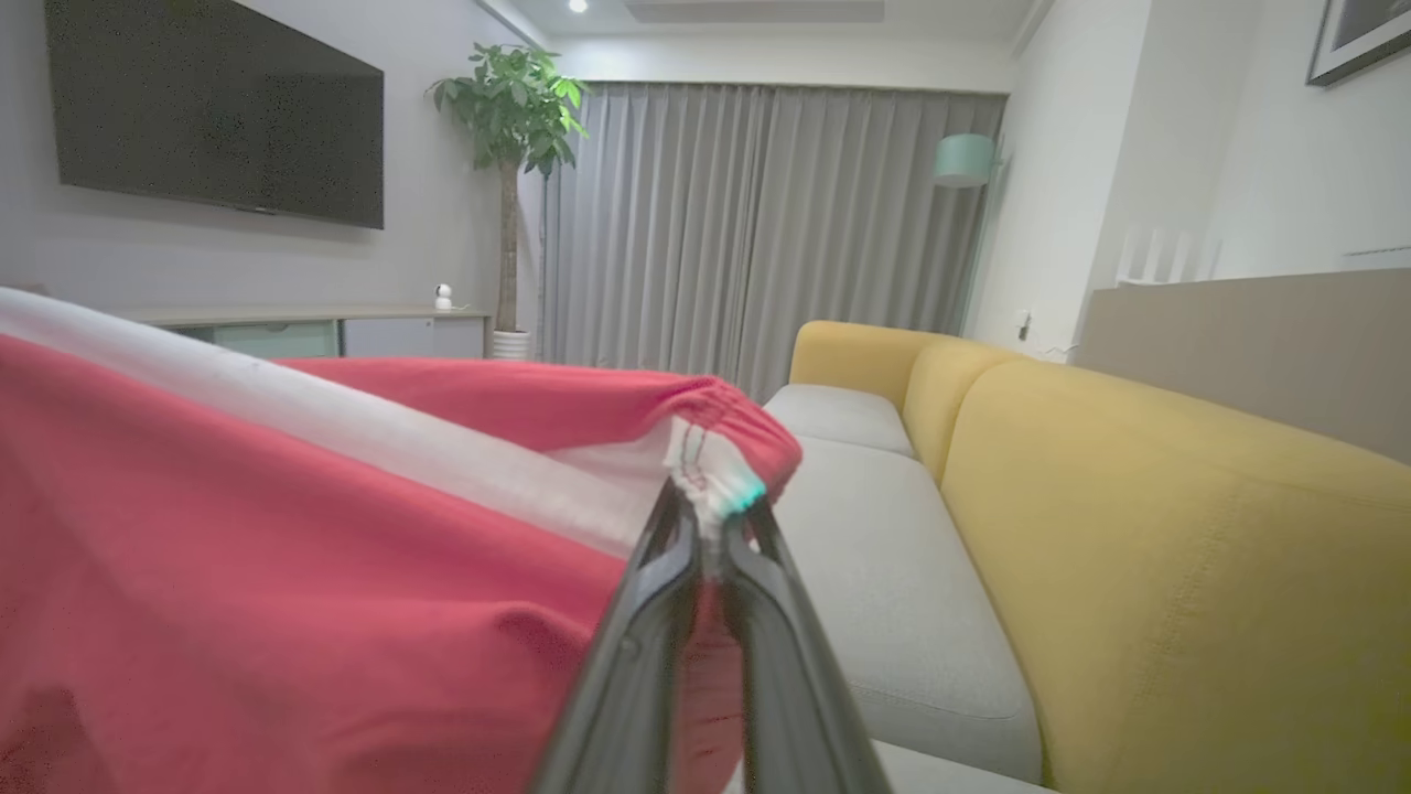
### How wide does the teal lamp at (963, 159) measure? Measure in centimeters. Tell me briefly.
The teal lamp at (963, 159) measures 29.7 centimeters across.

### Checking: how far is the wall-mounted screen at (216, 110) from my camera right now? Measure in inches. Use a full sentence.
The distance from the camera to the wall-mounted screen at (216, 110) is 71.5 inches.

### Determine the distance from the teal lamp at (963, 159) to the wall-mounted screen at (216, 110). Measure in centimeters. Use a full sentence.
Measured in 3D, the distance from the teal lamp at (963, 159) to the wall-mounted screen at (216, 110) is 321.3 centimeters.

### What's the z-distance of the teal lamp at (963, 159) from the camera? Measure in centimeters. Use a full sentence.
Seen from the camera, the teal lamp at (963, 159) lies at a depth of 276.9 centimeters.

